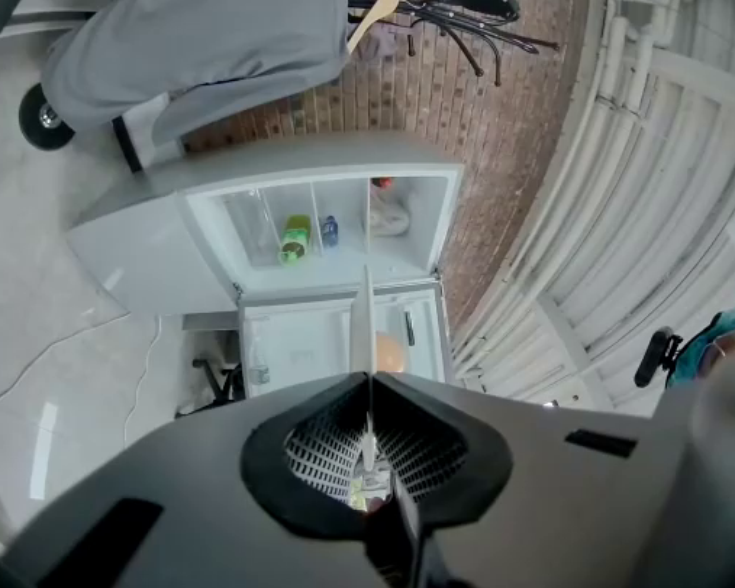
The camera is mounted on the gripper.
Which is closer to the camera if you compare pixel (421, 449) and pixel (337, 358)? Answer in a sentence. -> Pixel (421, 449) is closer to the camera.
Which sits closer to the camera, pixel (257, 342) or pixel (534, 320), in this frame? Answer in a sentence. -> It looks like pixel (257, 342) is nearer.
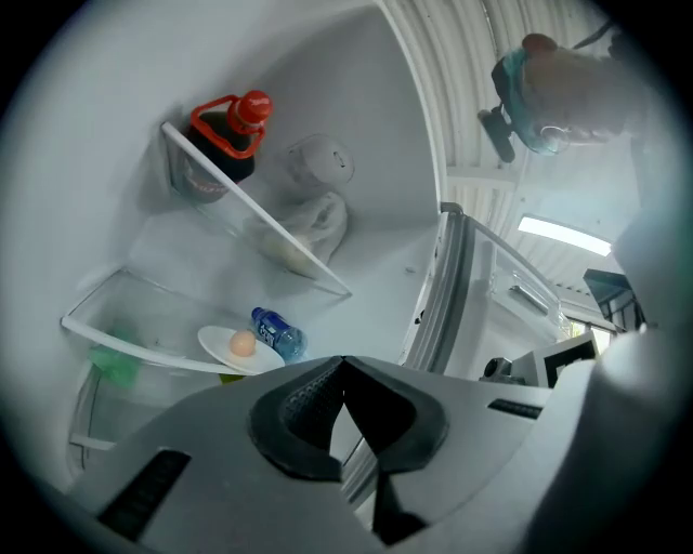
Which is closer to the camera if you compare pixel (223, 189) and pixel (442, 292)? Answer in a sentence. -> Pixel (223, 189) is closer to the camera.
Which sits closer to the camera, pixel (391, 137) or pixel (216, 225), in this frame? Answer in a sentence. -> It looks like pixel (391, 137) is nearer.
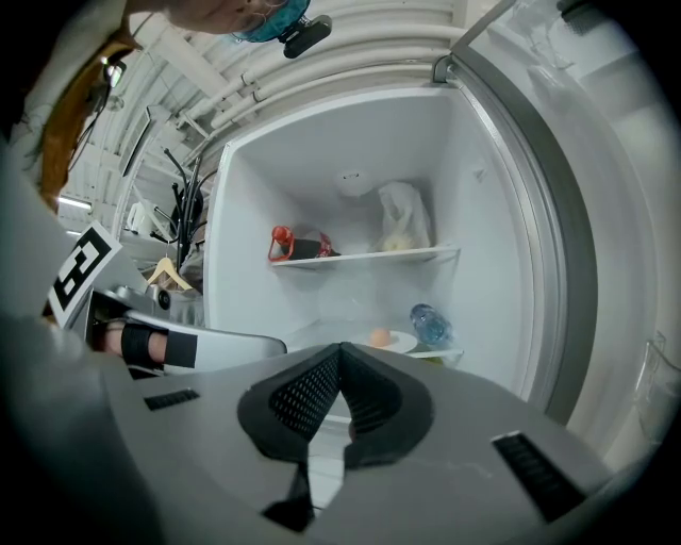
Which is closer to the camera if you compare pixel (401, 233) and pixel (326, 299)? Answer in a sentence. -> Pixel (401, 233) is closer to the camera.
Which sits closer to the camera, pixel (254, 346) or pixel (407, 241), in this frame? Answer in a sentence. -> It looks like pixel (254, 346) is nearer.
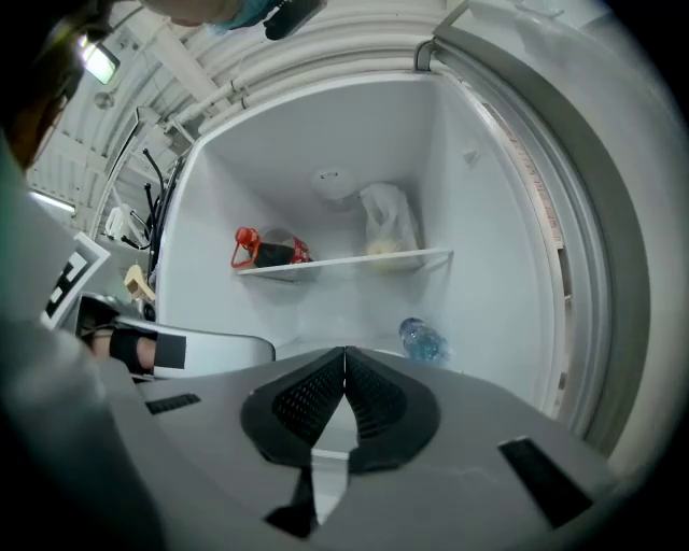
Which is closer to the camera if you compare pixel (336, 246) and pixel (199, 318)? Answer in a sentence. -> Pixel (199, 318) is closer to the camera.
Which sits closer to the camera, pixel (449, 174) or pixel (362, 138), in this frame? Answer in a sentence. -> It looks like pixel (449, 174) is nearer.
